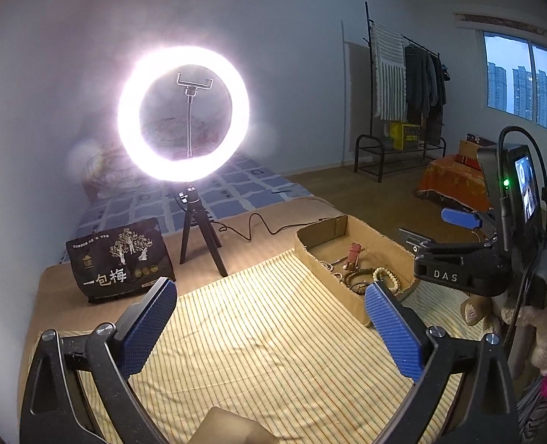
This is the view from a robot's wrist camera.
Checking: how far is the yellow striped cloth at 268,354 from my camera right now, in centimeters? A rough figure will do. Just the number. 32
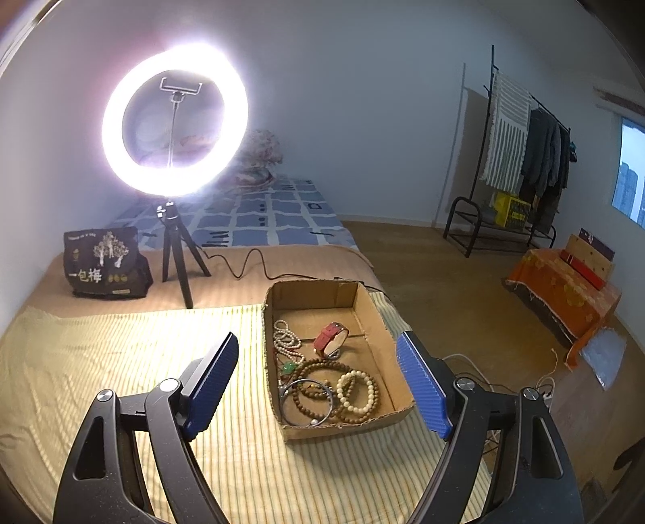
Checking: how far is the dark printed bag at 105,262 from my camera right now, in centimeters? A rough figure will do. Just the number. 38
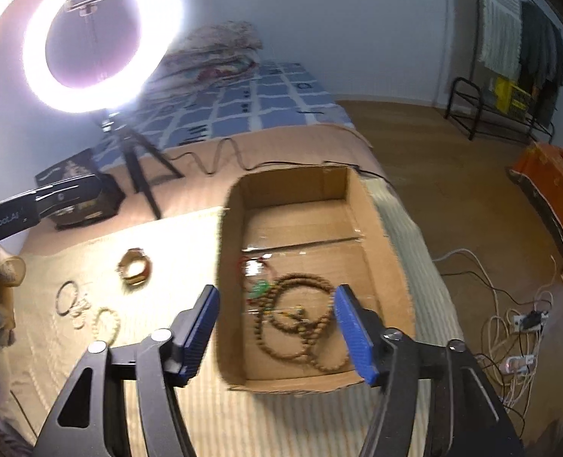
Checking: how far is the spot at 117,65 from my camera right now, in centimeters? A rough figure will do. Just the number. 21
